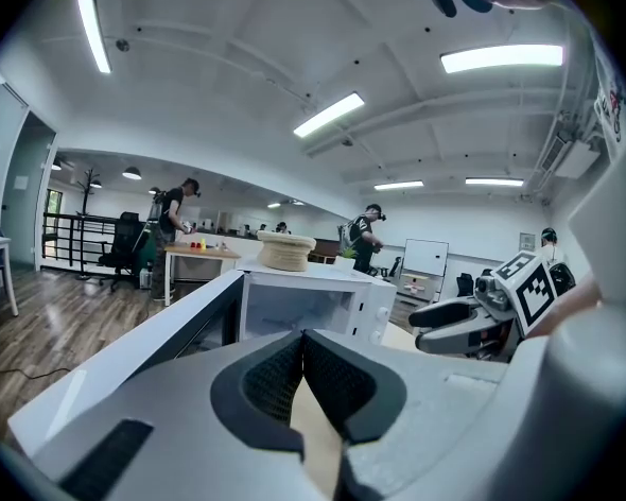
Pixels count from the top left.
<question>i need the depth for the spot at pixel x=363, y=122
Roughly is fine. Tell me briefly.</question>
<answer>Around 2.5 m.</answer>
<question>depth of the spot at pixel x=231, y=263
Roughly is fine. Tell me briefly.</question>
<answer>Close to 2.8 m.</answer>
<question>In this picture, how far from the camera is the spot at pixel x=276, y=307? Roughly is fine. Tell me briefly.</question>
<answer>About 0.6 m from the camera.</answer>
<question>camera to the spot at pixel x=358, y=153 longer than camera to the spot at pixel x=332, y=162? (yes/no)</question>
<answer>No</answer>
